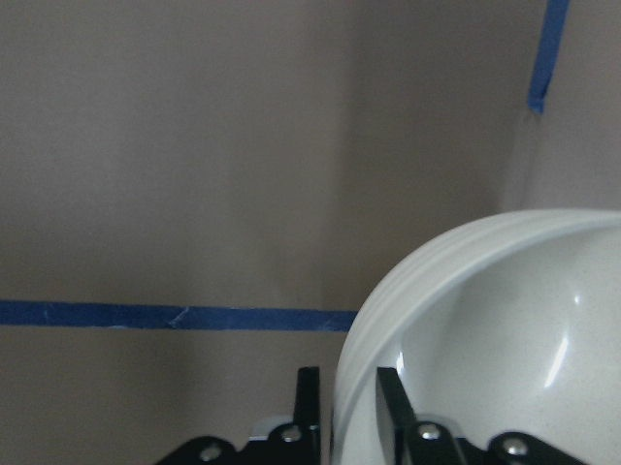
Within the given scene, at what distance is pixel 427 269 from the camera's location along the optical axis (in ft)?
0.55

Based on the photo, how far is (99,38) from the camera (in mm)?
150

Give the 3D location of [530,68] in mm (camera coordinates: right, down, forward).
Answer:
(88, -67, 182)

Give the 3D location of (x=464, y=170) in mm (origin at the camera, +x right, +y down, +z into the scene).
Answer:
(63, -25, 188)

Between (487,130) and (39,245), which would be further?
(487,130)

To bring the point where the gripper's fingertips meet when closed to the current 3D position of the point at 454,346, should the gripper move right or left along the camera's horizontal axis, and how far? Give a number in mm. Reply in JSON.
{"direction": "right", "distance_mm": 52}

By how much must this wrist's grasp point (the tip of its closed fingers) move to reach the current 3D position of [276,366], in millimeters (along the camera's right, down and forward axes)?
(-29, 0, 33)

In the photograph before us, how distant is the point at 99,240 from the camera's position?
16.6 cm

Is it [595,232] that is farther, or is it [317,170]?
[595,232]

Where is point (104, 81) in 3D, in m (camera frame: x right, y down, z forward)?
(-0.072, -0.051, 0.153)

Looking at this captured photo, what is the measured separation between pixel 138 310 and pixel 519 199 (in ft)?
0.55

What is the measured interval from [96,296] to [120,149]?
5.7 cm

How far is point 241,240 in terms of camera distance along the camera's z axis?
0.580 ft

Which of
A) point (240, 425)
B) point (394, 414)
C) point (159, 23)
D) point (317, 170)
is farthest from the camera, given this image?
point (240, 425)

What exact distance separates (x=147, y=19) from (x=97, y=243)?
0.266 feet

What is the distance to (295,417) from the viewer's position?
0.409ft

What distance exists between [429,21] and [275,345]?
0.14 m

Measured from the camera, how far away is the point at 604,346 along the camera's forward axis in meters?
0.20

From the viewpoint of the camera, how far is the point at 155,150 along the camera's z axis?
0.532 ft

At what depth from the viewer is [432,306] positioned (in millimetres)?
187

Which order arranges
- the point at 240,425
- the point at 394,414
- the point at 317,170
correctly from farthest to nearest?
the point at 240,425
the point at 317,170
the point at 394,414

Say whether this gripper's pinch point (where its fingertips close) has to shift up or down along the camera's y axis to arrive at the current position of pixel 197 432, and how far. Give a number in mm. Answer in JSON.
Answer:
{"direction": "down", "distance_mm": 29}

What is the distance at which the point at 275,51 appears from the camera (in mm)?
162

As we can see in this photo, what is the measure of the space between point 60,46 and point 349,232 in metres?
0.12

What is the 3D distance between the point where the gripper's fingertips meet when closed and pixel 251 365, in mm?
50

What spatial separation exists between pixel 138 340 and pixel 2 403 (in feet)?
0.19

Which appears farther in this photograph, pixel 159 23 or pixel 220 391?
pixel 220 391
